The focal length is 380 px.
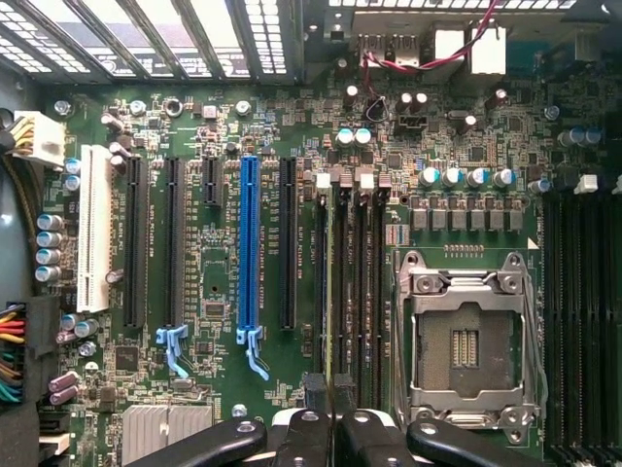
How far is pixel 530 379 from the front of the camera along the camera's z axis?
205 mm

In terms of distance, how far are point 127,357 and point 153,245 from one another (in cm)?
6.2

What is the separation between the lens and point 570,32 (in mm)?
190

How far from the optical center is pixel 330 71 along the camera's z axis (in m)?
0.213

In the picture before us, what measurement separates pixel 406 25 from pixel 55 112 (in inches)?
7.66

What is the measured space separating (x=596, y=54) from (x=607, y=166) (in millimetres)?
61

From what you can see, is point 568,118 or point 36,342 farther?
point 568,118

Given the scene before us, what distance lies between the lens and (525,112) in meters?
0.213

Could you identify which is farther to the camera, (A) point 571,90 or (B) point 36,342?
(A) point 571,90

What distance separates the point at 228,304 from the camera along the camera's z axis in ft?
0.685

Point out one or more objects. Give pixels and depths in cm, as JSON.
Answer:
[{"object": "large green motherboard", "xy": [214, 156], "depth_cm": 21.1}, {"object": "square silver processor socket", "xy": [466, 341], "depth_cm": 20.6}]

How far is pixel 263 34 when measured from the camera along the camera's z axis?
0.163m

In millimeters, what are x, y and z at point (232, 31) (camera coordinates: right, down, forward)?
(-33, -89, 164)

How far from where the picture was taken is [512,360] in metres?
0.206

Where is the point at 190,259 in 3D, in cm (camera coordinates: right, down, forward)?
(-6.5, 1.2, 21.0)

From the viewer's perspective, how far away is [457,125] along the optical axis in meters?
0.212

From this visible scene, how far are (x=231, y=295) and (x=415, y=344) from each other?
0.103 meters
